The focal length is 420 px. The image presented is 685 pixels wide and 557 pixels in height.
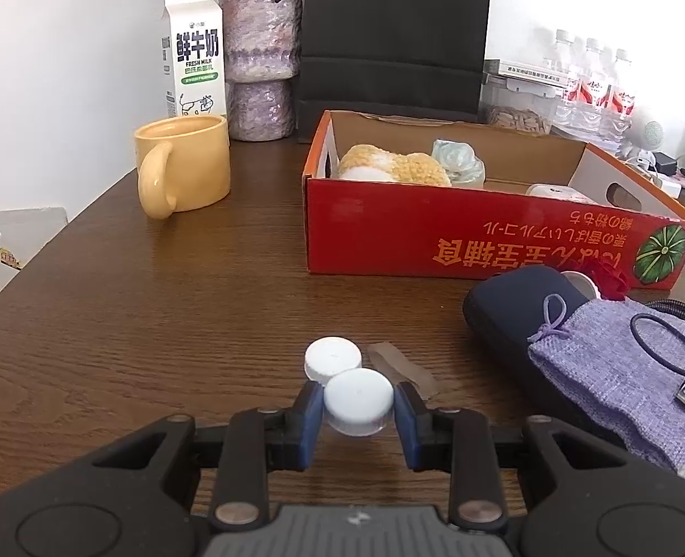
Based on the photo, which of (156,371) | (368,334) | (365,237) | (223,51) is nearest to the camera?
(156,371)

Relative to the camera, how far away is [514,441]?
9.1cm

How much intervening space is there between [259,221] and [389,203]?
0.15 meters

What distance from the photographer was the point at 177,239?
13.13 inches

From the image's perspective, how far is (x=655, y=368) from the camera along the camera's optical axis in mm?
151

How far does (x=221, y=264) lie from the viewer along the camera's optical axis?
0.988 ft

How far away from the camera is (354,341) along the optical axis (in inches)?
9.27

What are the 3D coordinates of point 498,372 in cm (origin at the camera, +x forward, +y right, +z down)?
(21.4, 8.6, 5.1)

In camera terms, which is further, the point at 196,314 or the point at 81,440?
the point at 196,314

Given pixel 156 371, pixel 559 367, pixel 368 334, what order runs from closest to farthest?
pixel 559 367, pixel 156 371, pixel 368 334

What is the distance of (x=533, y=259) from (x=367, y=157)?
15.8 centimetres

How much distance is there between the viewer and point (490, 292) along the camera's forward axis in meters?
0.22

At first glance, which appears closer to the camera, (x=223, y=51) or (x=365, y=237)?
(x=365, y=237)

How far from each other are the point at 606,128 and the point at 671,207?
398 millimetres

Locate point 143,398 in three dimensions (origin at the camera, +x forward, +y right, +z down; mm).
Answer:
(192, -104, 62)

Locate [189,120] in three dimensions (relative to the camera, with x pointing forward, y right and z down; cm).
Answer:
(40.8, -16.7, -17.1)

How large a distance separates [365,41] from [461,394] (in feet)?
1.61

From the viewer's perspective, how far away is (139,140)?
13.43 inches

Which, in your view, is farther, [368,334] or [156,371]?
[368,334]

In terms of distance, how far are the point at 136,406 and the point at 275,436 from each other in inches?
5.16

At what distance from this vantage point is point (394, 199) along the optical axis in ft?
0.83

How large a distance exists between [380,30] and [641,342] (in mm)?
507

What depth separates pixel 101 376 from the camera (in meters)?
0.20
